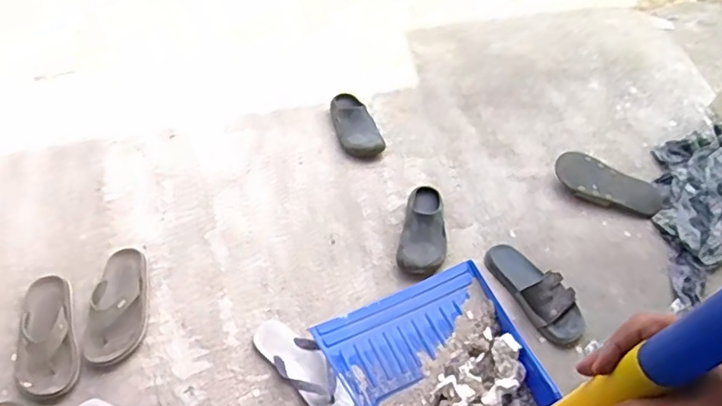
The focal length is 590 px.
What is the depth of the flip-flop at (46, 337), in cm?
116.8
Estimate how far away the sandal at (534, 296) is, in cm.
129.8
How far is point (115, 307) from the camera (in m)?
1.200
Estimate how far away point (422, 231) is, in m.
1.329
